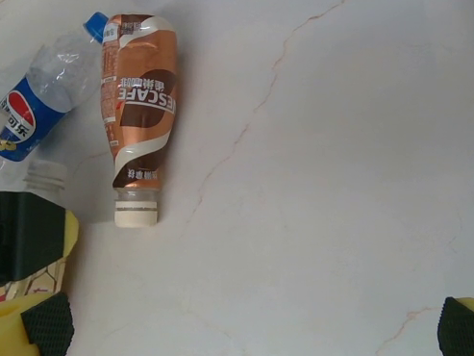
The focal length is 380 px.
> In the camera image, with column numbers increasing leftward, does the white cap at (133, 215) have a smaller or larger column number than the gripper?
larger
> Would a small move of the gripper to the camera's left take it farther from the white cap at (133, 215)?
no
